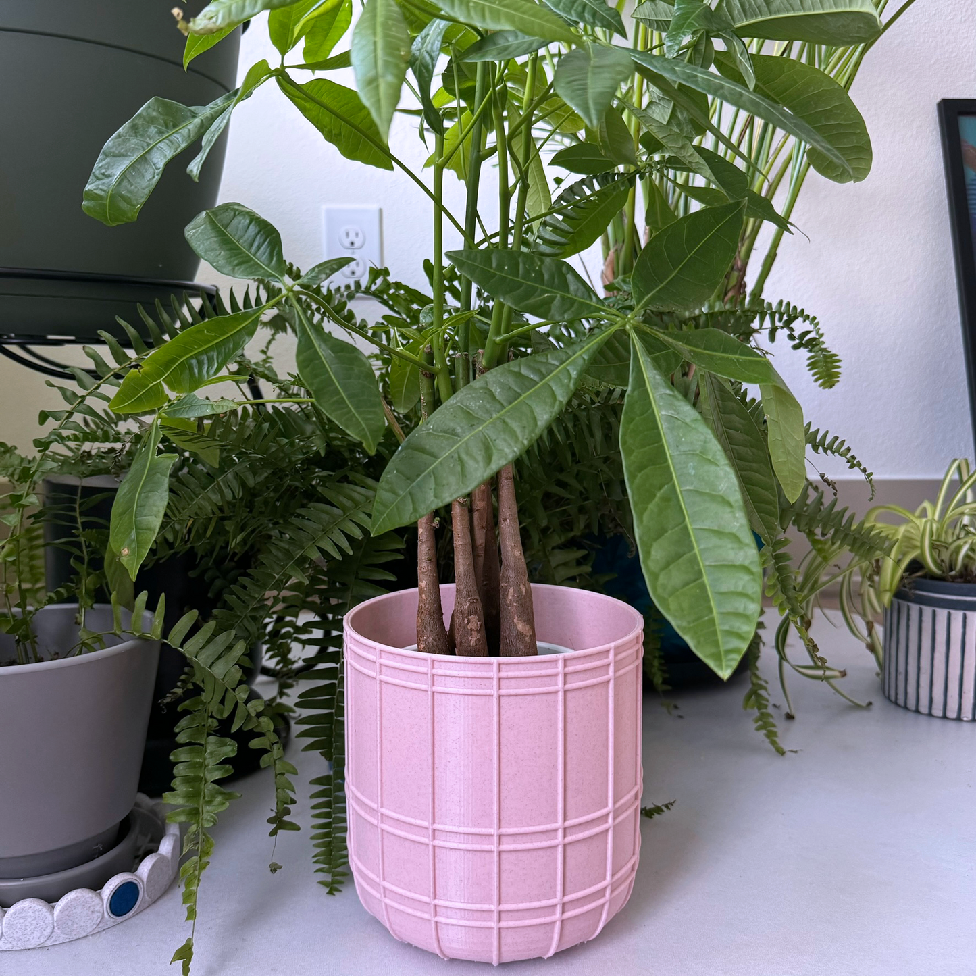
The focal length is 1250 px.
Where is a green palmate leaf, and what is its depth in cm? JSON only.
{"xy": [687, 519], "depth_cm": 57.0}
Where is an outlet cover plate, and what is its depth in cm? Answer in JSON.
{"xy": [352, 240], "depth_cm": 136.6}
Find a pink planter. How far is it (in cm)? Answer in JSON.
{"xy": [494, 778], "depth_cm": 67.2}
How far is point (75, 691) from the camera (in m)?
0.706
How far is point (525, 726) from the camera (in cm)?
67.0
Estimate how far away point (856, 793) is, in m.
0.922
